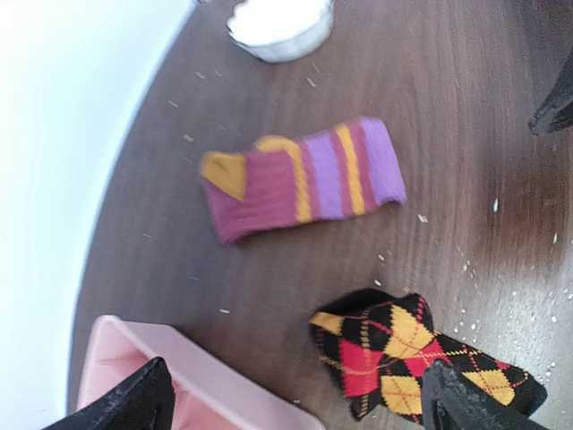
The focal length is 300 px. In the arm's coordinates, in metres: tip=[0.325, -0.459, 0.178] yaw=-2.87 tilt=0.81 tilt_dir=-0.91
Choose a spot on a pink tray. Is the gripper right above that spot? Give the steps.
Pink tray: pixel (216, 399)
Going straight down, the gripper lands at: (349, 352)
Offset right in the image ≈ -0.094 m
Offset up in the image ≈ -0.041 m
Image right, in the arm's axes = (cos(yaw), sin(yaw)) = (cos(-2.87), sin(-2.87)) = (-0.963, -0.268)
Image up, in the arm's axes = (-sin(yaw), cos(yaw)) = (0.268, -0.963)
Move = offset right · image right + offset up · image up = -0.094 · (-0.963, -0.268) + (-0.041) · (0.268, -0.963) = (0.080, 0.065) m
Goal = tip + move = (0.325, -0.459) + (0.080, 0.065) = (0.405, -0.394) m
Length of the move = √(0.080² + 0.065²) = 0.103 m
Lined up (within 0.02 m)? 0.103 ≥ 0.02, so no
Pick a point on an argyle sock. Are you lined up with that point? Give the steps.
Argyle sock: pixel (377, 339)
Going straight down, the gripper lands at: (349, 352)
Offset right in the image ≈ 0.016 m
Offset up in the image ≈ 0.007 m
Image right, in the arm's axes = (cos(yaw), sin(yaw)) = (cos(-2.87), sin(-2.87)) = (-0.963, -0.268)
Image up, in the arm's axes = (-sin(yaw), cos(yaw)) = (0.268, -0.963)
Move = offset right · image right + offset up · image up = 0.016 · (-0.963, -0.268) + 0.007 · (0.268, -0.963) = (-0.014, -0.011) m
Goal = tip + move = (0.325, -0.459) + (-0.014, -0.011) = (0.311, -0.470) m
Length of the move = √((-0.014)² + (-0.011)²) = 0.018 m
Lined up (within 0.02 m)? 0.018 < 0.02, so yes
